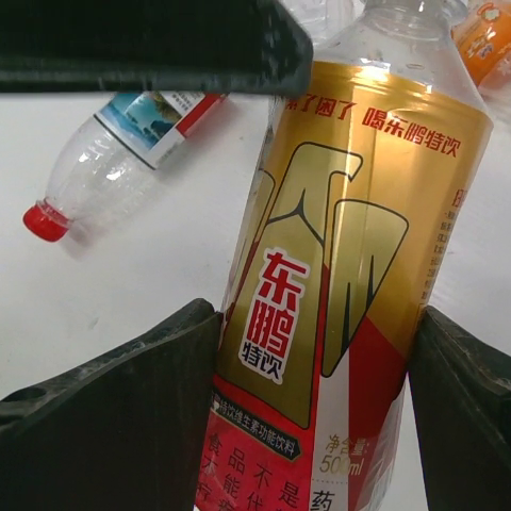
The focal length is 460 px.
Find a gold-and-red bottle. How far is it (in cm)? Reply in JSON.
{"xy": [378, 141], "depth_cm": 10.8}
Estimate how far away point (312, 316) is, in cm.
11.2
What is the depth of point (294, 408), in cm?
11.4
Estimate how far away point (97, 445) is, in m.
0.07
